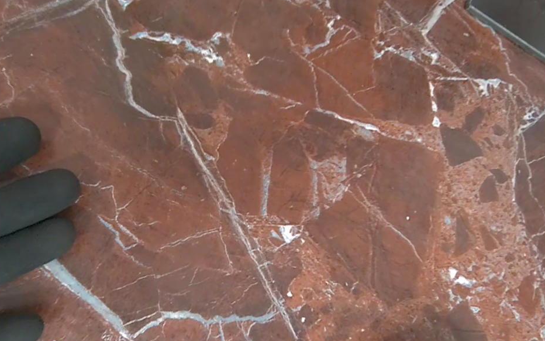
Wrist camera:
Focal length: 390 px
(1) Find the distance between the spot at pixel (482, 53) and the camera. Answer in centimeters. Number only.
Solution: 30
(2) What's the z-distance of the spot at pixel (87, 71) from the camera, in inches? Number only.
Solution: 8
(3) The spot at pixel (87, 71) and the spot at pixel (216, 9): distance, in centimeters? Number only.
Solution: 8
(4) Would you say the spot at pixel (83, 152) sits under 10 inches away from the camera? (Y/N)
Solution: Y
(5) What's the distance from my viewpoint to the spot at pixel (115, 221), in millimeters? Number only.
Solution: 200
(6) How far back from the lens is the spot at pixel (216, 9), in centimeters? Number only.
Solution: 24
